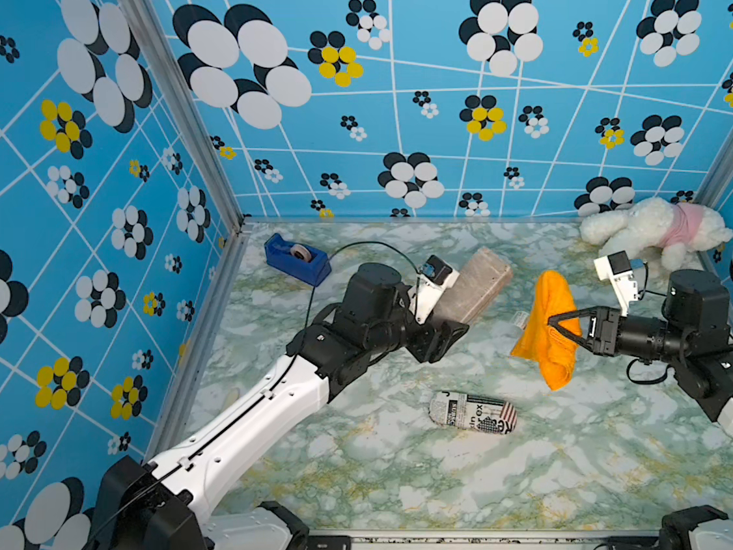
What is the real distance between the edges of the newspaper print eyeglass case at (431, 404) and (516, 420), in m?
0.16
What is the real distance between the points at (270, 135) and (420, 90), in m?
0.36
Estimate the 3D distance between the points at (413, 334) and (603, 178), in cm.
72.7
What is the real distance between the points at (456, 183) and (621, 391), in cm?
60.3
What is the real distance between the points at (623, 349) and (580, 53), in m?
0.60
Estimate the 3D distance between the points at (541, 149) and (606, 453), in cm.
65.9
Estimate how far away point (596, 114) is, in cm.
102.1
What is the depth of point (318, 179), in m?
1.17
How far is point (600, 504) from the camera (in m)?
0.81
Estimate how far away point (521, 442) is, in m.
0.88
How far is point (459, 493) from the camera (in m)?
0.82
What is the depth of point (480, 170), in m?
1.16
